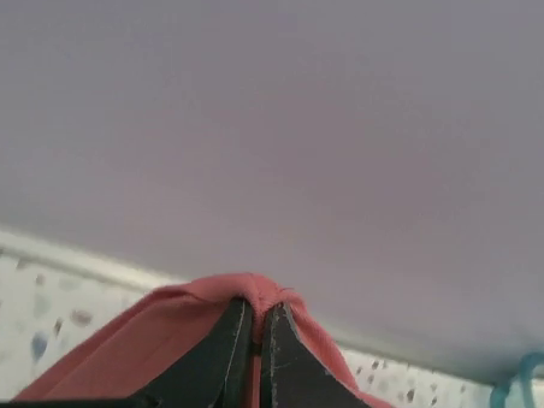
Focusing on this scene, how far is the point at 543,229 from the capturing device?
0.416 meters

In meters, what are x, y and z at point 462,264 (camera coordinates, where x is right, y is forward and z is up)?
(0.196, 0.473, -0.062)

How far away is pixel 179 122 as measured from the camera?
32.6 centimetres

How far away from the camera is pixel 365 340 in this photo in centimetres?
61.8

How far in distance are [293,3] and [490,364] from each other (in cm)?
67.9

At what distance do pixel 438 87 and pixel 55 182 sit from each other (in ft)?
0.987

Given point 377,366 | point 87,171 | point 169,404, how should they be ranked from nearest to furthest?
point 169,404
point 87,171
point 377,366

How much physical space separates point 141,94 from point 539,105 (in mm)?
257

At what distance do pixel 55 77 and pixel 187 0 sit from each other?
0.106m

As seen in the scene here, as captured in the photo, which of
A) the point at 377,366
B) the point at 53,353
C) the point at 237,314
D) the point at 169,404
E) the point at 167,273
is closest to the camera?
the point at 169,404

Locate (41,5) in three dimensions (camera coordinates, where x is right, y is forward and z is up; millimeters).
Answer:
(-124, 260, 107)

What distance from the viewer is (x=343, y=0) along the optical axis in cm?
24.9

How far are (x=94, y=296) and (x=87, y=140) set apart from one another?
0.578 feet

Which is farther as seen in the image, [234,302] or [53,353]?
[53,353]

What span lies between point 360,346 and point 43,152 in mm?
443

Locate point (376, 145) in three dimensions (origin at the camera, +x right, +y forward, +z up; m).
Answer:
(0.074, 0.335, 0.042)

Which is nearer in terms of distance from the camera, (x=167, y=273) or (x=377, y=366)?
(x=167, y=273)

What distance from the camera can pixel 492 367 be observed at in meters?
0.721

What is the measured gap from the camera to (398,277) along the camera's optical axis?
1.654 feet

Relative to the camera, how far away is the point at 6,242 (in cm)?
43.4

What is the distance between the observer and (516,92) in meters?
0.291

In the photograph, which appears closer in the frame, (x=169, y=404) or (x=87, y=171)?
(x=169, y=404)

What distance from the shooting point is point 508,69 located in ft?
0.910
